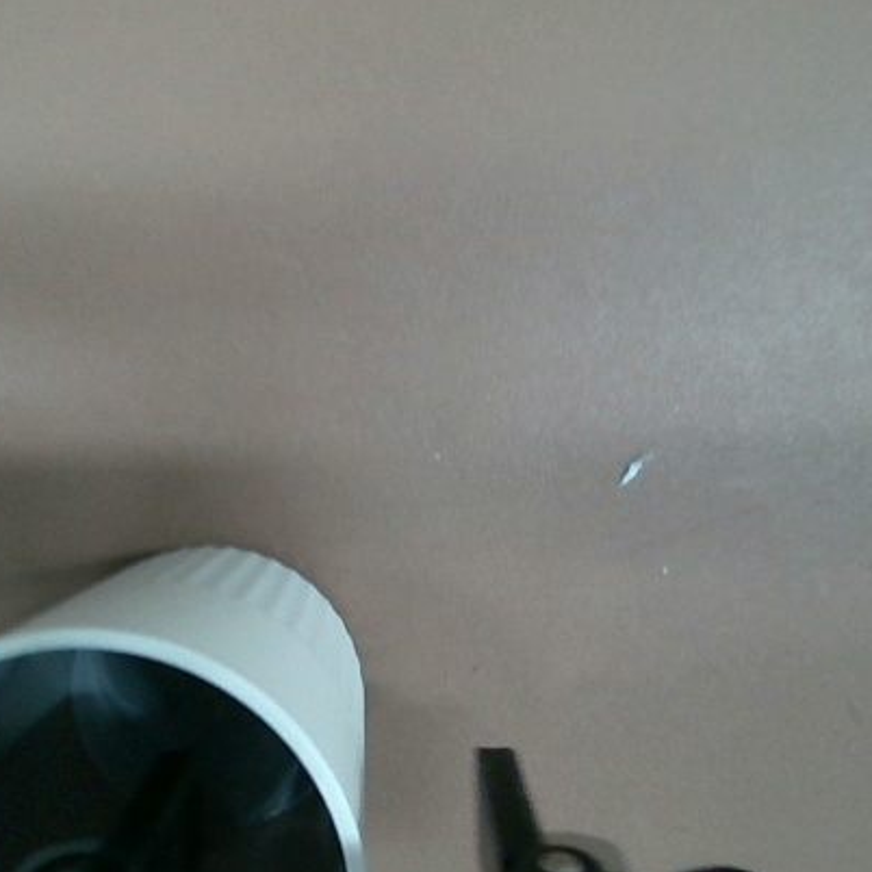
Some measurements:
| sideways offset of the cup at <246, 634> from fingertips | left: 1.5 cm |
